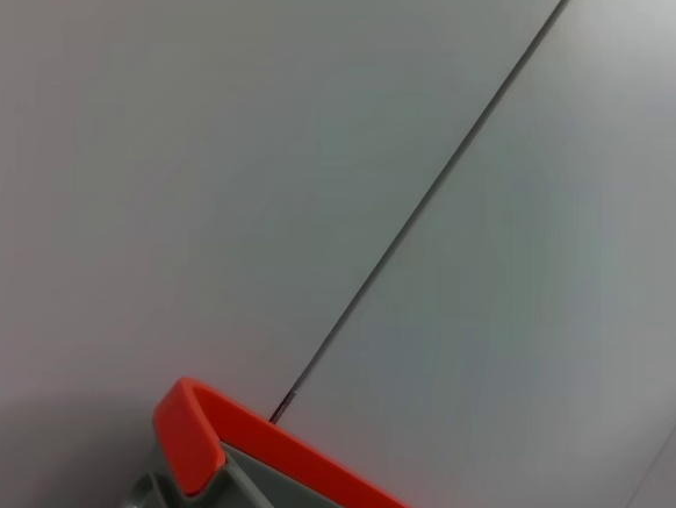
Ranking the point at [249, 185] and the point at [640, 187] by depth, the farther comes out as the point at [640, 187].
The point at [473, 187] sits 0.54 metres from the camera.
From where the picture was taken, the point at [570, 478] is about 0.65 metres away.
